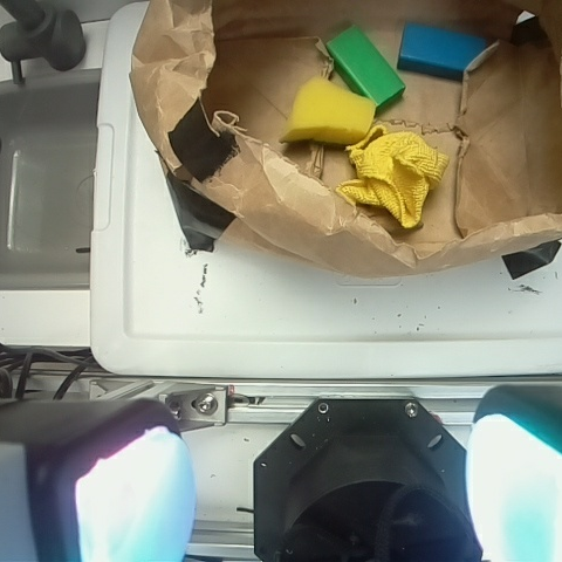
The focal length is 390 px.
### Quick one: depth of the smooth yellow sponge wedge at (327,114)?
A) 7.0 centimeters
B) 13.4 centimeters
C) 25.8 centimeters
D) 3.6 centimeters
C

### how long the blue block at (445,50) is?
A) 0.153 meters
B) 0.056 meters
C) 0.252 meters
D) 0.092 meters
B

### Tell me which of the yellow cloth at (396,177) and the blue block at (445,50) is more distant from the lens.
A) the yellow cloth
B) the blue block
B

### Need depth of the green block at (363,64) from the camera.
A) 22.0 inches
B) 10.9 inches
B

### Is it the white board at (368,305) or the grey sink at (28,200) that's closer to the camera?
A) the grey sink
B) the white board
B

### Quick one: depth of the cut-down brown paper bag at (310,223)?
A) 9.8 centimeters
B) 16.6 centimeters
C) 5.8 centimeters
B

